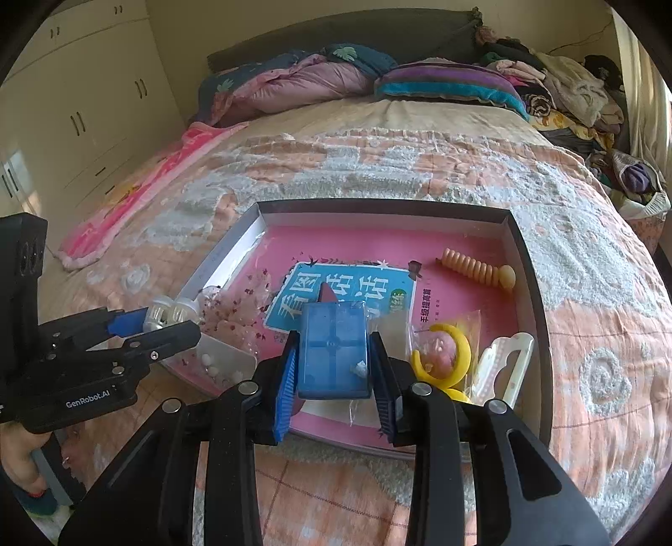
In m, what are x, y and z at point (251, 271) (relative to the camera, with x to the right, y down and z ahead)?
(-0.091, -0.004, 0.275)

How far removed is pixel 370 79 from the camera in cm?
88.9

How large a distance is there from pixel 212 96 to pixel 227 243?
1194 millimetres

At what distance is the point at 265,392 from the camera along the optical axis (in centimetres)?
7.6

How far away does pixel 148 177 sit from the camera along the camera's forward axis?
69.0 cm

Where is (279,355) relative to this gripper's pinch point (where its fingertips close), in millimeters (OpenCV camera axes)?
(-45, 27, 67)

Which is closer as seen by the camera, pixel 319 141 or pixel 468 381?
pixel 468 381

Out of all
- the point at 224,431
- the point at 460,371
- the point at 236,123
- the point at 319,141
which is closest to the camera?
the point at 224,431

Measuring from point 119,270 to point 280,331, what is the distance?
38.2 cm

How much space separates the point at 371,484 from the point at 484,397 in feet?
0.287

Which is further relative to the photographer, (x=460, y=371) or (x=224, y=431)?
(x=460, y=371)

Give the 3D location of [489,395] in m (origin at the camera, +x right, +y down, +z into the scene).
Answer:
(0.091, 0.070, 0.119)

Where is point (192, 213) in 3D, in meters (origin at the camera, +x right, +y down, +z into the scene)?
(-0.257, -0.112, 0.412)

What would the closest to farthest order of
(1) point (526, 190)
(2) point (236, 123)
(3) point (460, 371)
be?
(3) point (460, 371) < (1) point (526, 190) < (2) point (236, 123)

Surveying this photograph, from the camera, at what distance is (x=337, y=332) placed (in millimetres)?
108

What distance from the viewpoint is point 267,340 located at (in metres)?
0.207

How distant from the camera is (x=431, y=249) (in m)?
0.244

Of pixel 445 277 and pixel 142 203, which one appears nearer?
pixel 445 277

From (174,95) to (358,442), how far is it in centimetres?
312.8

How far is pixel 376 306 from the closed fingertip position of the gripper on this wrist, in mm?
87

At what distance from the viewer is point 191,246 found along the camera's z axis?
339mm

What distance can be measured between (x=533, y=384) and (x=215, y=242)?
1.254ft

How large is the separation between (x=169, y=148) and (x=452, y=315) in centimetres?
167.6

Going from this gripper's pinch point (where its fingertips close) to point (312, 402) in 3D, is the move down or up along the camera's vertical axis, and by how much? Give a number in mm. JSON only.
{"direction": "down", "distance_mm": 52}

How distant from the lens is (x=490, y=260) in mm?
220

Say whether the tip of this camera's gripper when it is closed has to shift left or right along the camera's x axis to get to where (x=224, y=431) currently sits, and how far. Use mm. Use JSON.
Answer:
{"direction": "left", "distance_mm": 30}

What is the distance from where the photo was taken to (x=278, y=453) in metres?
0.144
